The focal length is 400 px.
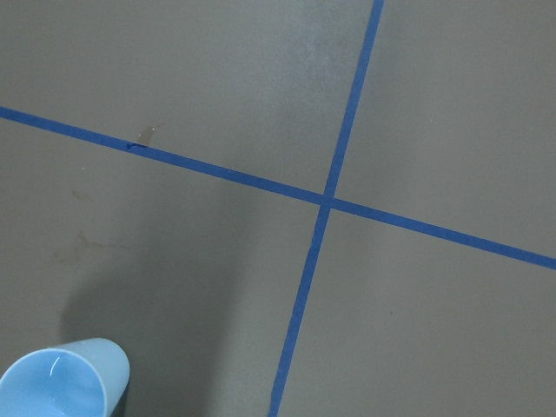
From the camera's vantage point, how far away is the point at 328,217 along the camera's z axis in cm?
37.8

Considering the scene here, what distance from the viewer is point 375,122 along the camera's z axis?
0.390 metres

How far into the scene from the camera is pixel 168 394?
35.5 centimetres

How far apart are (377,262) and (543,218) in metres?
0.170

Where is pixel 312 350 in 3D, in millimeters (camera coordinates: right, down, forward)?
(31, 131, 365)

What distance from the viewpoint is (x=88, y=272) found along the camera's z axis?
0.362m

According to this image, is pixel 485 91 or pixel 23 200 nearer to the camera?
pixel 23 200

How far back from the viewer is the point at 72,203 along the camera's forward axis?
36.8cm

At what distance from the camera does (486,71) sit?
15.81 inches

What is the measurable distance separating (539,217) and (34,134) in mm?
488

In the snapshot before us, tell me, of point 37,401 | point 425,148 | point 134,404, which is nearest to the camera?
point 37,401

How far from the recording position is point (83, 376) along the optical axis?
0.346 meters

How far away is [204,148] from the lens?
0.380 meters

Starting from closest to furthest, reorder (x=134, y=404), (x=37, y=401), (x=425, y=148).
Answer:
(x=37, y=401) → (x=134, y=404) → (x=425, y=148)

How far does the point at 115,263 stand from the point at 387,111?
29.4 cm

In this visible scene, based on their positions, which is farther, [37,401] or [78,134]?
[78,134]

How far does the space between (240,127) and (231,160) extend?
33 mm

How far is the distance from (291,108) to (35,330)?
30.9 centimetres

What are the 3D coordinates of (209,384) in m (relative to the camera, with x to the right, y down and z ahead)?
(-0.061, 0.158, 0.357)

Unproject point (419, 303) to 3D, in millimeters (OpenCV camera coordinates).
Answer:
(131, 90, 374)

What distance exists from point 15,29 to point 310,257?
35.7 centimetres

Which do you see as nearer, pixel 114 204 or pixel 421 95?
pixel 114 204

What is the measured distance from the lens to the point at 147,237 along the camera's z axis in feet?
1.207
